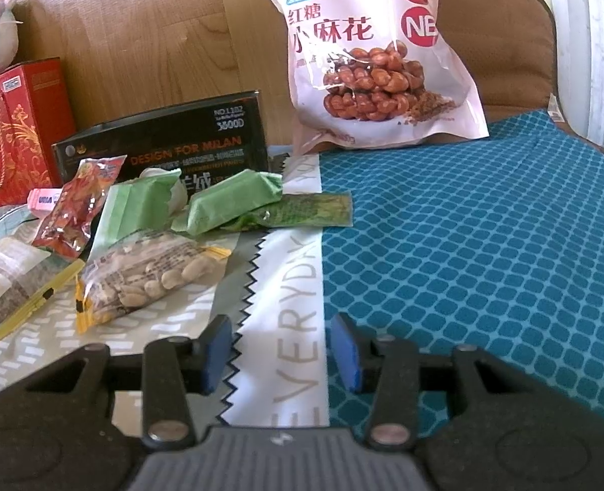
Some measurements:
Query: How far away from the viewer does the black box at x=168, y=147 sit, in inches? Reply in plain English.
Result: Measured from the camera, the black box at x=168, y=147 is 11.8 in away.
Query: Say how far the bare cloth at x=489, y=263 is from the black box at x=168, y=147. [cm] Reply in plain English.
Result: The vector from the bare cloth at x=489, y=263 to the black box at x=168, y=147 has a length of 26.3 cm.
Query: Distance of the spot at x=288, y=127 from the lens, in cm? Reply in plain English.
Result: Along the camera's viewing axis, the spot at x=288, y=127 is 50.1 cm out.
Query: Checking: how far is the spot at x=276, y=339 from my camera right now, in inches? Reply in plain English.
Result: Looking through the camera, the spot at x=276, y=339 is about 6.0 in away.
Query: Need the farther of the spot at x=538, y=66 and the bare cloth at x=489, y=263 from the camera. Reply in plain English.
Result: Between the spot at x=538, y=66 and the bare cloth at x=489, y=263, the more distant from the lens is the spot at x=538, y=66.
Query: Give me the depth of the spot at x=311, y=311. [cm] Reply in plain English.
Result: The z-distance from the camera to the spot at x=311, y=311 is 16.5 cm.
